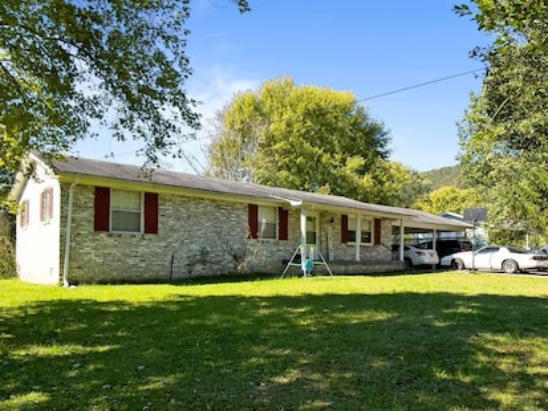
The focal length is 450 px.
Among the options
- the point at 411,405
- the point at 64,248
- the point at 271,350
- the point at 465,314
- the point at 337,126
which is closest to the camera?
the point at 411,405

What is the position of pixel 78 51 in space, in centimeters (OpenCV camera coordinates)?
(-275, -217, 710)

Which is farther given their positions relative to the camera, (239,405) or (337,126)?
(337,126)

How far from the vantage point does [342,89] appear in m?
36.0

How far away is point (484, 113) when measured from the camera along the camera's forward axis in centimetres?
1161

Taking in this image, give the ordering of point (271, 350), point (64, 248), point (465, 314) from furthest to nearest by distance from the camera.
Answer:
point (64, 248) → point (465, 314) → point (271, 350)

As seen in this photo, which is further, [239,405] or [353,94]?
[353,94]

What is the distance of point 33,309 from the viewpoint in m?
8.40

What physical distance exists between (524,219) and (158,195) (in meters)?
21.2

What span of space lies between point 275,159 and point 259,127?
279 cm

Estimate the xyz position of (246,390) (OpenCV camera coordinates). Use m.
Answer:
(-0.25, 1.66, 3.98)

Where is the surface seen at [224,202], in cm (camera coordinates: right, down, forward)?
(-165, -7, 1610)

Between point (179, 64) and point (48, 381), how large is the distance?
538 cm

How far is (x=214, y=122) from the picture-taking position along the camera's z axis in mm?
34846

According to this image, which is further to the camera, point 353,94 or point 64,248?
point 353,94

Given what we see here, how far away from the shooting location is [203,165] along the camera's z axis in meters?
33.9

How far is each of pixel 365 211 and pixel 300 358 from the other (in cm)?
1490

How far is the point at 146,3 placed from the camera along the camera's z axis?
287 inches

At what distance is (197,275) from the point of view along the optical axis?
1509cm

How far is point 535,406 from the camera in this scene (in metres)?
3.52

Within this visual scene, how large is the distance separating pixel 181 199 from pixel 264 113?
71.3ft

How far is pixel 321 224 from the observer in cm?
1921

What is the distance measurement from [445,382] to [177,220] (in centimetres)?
1181
